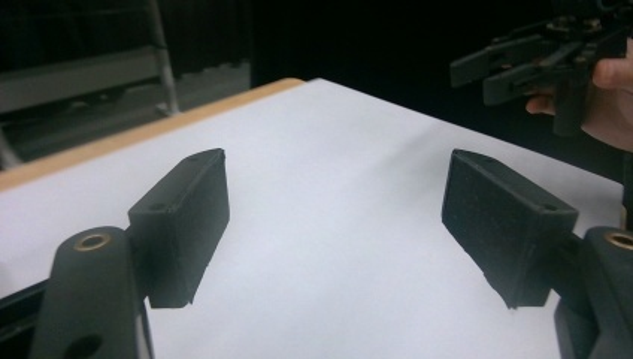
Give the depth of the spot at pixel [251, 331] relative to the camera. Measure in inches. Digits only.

8.9

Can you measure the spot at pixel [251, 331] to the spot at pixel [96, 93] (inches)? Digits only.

82.1

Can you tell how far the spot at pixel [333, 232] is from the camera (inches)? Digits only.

12.3

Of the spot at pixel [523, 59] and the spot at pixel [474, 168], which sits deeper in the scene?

spot at pixel [523, 59]

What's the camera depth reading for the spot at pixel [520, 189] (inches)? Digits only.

3.1

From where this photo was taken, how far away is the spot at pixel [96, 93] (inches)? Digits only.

71.9

